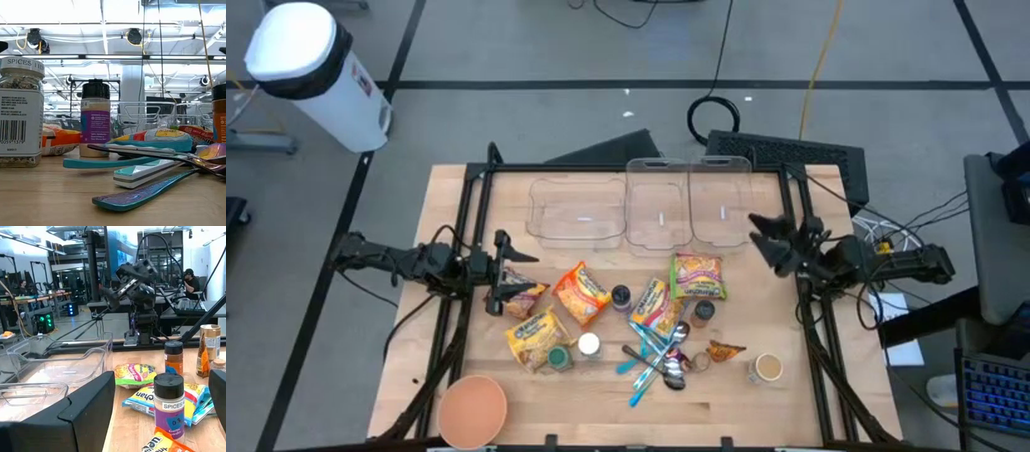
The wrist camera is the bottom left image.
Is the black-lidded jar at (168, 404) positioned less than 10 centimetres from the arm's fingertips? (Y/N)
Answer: N
